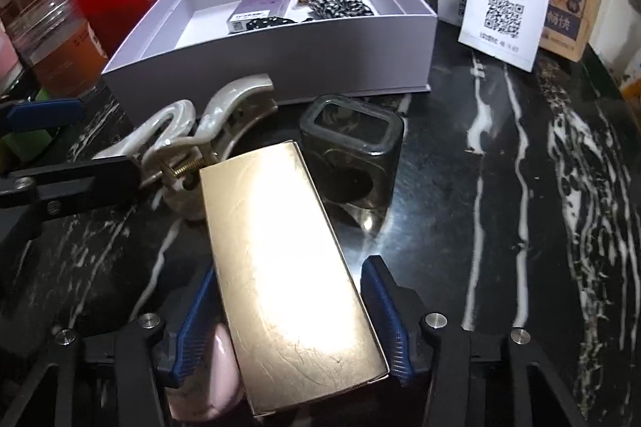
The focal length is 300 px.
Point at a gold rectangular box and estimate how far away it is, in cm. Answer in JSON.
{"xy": [303, 336], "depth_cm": 8.4}
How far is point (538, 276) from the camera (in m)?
0.11
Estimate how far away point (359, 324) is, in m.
0.09
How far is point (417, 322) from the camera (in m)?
0.07
